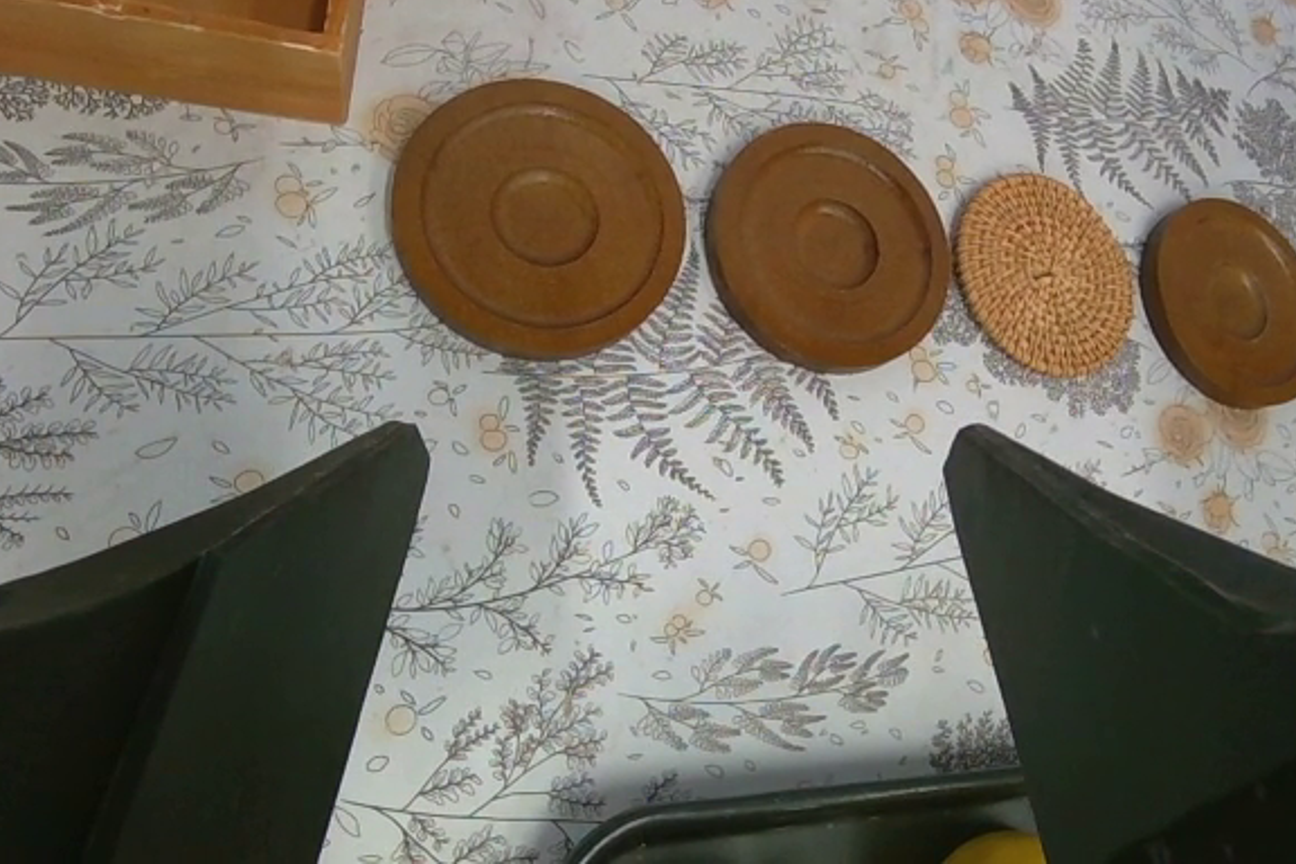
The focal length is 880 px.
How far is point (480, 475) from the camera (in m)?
0.30
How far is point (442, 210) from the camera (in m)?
0.31
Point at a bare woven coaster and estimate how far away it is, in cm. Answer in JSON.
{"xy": [1047, 284], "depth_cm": 40.1}
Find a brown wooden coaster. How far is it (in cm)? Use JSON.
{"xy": [1231, 302], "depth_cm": 43.6}
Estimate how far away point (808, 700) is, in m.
0.32
